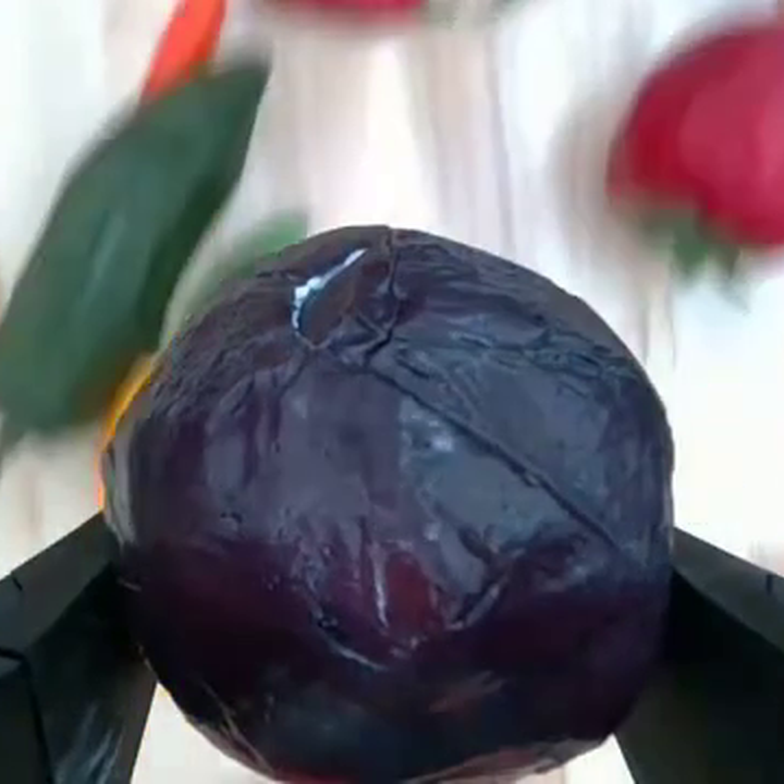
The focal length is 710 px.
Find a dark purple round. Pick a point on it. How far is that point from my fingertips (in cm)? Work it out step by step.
Where the fingertips would meet: at (366, 516), depth ≈ 10.9 cm
Dark purple round: at (397, 506), depth ≈ 6.7 cm
Forward = object depth - fingertip depth = 6.7 - 10.9 = -4.2 cm
Right of the fingertips ≈ -0.1 cm
Down from the fingertips ≈ -0.8 cm
Total distance = sqrt(forward^2 + right^2 + down^2) = sqrt((-4.2)^2 + (-0.1)^2 + (-0.8)^2) = 4.3 cm
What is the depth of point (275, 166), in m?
0.22
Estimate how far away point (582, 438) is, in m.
0.07
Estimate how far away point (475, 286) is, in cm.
7.8
